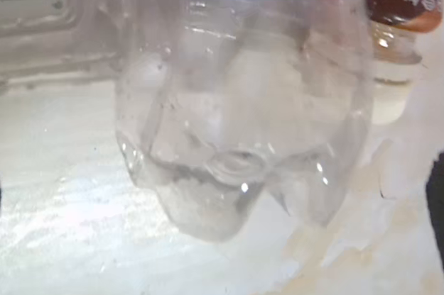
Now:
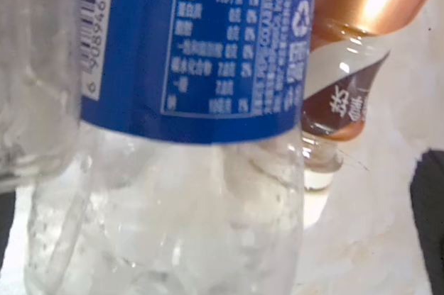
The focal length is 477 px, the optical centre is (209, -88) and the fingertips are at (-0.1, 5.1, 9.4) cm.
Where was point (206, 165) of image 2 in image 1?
[266, 15]
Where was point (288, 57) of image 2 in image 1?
out of view
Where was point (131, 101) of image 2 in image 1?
out of view
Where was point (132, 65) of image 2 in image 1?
out of view
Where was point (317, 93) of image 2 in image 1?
out of view
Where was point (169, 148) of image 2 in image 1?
out of view
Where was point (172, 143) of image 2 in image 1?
out of view
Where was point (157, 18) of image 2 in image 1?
out of view
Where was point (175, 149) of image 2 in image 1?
out of view
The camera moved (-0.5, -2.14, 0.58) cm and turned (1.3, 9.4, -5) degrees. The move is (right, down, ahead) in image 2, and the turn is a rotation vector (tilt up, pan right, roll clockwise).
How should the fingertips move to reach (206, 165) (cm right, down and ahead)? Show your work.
Match in image 1: (266, 15)
Lens distortion: small
Corrected for the turn = (266, 15) rotated by (-1.3, -9.4, 5) degrees = (178, 27)
Parallax in y = 27 - 165 = -138 px
Pixels from centre = 27 - (-88) = 115 px
Depth = (focal length · move down - pixels from centre · move ahead) / parallax = (477 · (-2.14) - 115 · 0.58) / (-138) = (-1020.78 - 66.7) / (-138) = -1087.48 / (-138) = 7.9 cm
Right of the camera ≈ -0.1 cm
Down from the camera ≈ 3.9 cm
Offset = (right, down, depth) - fingertips = (-0.1, 3.9, 7.9) - (-0.1, 5.1, 9.4) = (0.0, -1.2, -1.5) cm
Would the fingertips close on that exact spot? maybe
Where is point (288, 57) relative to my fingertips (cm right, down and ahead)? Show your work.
Match in image 1: out of view, so can't triangulate
Depth ≈ 9.3 cm
Right of the camera ≈ 1.5 cm
Down from the camera ≈ 2.6 cm
Offset = (right, down, depth) - fingertips = (1.5, 2.6, 9.3) - (-0.1, 5.1, 9.4) = (1.6, -2.5, -0.1) cm
Would the fingertips close on that exact spot? no
